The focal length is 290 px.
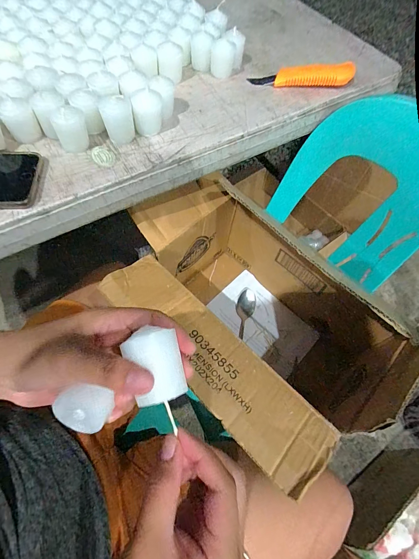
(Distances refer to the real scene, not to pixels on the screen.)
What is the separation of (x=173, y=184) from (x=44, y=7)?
1.225ft

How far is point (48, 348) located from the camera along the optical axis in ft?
0.599

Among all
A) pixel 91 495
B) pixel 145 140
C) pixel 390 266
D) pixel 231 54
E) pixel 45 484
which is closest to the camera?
pixel 45 484

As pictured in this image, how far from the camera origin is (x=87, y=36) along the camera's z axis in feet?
1.407

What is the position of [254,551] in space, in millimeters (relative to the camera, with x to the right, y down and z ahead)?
(51, 313, 335)

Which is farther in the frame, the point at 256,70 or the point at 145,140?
the point at 256,70

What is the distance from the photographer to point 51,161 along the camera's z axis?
354 mm

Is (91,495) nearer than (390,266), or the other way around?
(91,495)

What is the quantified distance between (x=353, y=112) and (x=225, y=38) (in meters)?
0.225

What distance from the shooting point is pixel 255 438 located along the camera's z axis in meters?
0.320

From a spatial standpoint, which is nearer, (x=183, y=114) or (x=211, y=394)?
(x=211, y=394)

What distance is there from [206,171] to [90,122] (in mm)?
158

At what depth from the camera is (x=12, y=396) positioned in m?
0.205

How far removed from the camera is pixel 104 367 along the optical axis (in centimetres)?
17.2

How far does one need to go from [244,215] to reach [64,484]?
1.569 ft

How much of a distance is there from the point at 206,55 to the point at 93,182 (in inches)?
11.71

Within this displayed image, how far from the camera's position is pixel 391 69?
20.41 inches

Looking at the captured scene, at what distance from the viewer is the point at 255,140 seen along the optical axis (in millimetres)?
428

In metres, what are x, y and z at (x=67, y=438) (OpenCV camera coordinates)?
(-0.165, 0.185, 0.339)

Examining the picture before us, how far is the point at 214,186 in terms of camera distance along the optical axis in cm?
51.4

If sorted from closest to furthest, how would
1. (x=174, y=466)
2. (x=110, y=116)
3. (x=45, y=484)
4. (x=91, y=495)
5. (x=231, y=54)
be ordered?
(x=174, y=466), (x=45, y=484), (x=91, y=495), (x=110, y=116), (x=231, y=54)

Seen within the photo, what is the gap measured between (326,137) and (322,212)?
2.345 feet

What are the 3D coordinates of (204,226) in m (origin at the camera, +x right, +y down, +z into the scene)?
(-0.008, -0.096, 0.521)
